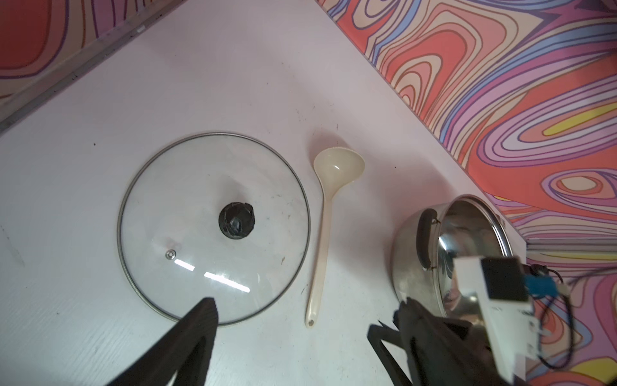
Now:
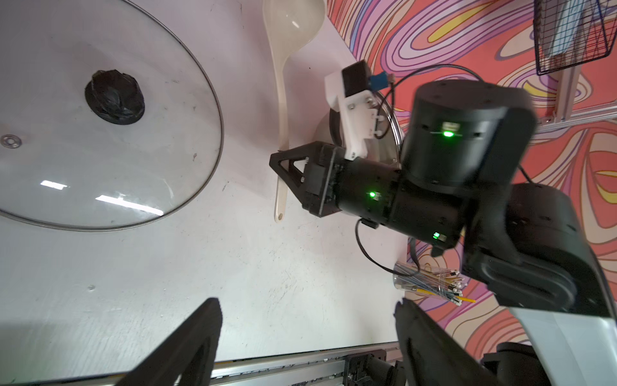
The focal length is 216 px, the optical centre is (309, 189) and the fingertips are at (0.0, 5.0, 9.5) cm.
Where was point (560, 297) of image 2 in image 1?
out of view
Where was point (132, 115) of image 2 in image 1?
[245, 235]
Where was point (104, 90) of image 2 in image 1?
[231, 219]
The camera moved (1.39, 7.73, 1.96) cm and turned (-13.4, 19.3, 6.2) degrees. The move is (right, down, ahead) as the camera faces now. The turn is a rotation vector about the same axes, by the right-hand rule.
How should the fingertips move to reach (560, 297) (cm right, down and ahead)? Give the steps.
In image 1: out of view, so can't triangulate
Depth by eye ≈ 14.0 cm
Right of the camera ≈ 16.3 cm
Down from the camera ≈ 6.6 cm
From the fingertips = (right, down, depth) − fingertips = (16.3, 6.6, 14.0) − (0.0, 5.0, 9.5) = (16.3, 1.6, 4.5) cm
Is that point where the fingertips would close? no
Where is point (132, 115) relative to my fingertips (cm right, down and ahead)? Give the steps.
In image 1: (245, 235)
Lens distortion: small, but non-square pixels can throw off triangulation
Depth by eye ≈ 21.6 cm
Right of the camera ≈ -17.8 cm
Down from the camera ≈ -6.9 cm
From the fingertips = (right, down, depth) − fingertips = (-17.8, -6.9, 21.6) − (0.0, 5.0, 9.5) = (-17.8, -11.9, 12.1) cm
Is that point where the fingertips would close? no
